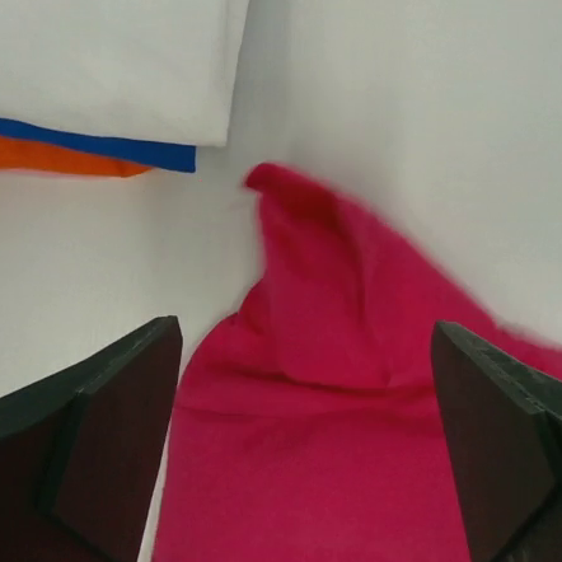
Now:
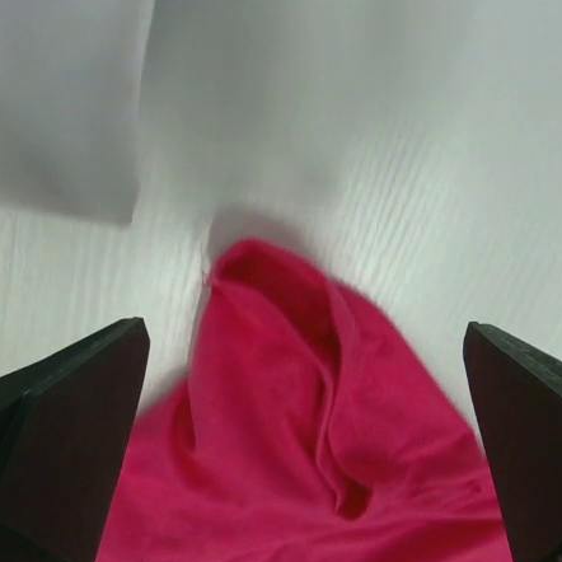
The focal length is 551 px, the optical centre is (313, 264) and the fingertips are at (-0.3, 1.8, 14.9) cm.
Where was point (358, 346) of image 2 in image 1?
[378, 262]
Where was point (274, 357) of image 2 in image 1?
[313, 272]
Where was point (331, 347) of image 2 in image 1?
[359, 263]
